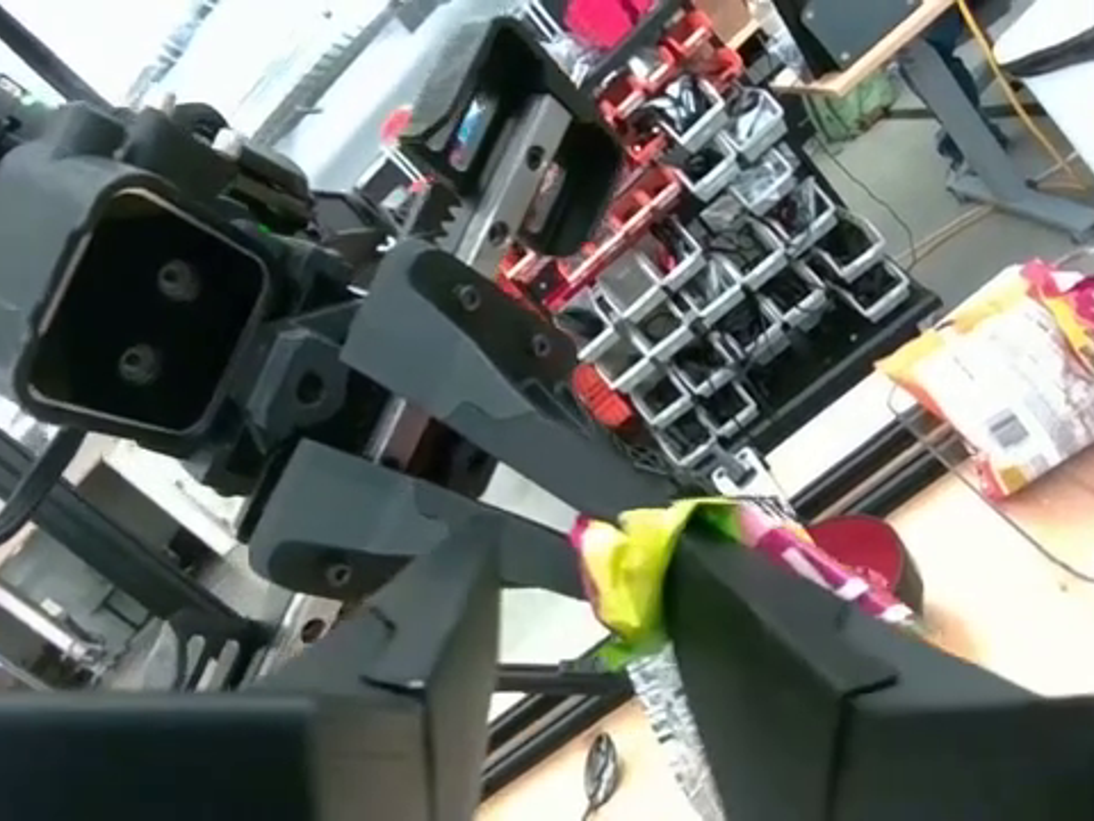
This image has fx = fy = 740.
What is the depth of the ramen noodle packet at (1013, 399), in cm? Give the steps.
Real size ≈ 11.9 cm
Edges: (948, 318), (1062, 461)
Size in the image = √((1062 - 948)² + (461 - 318)²) = 183 px
Depth = focal length × real size / size in the image = 740 × 11.9 / 183 = 48.1 cm
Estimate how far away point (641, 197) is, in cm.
207.3
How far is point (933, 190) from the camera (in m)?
2.678
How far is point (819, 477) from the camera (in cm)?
66.0
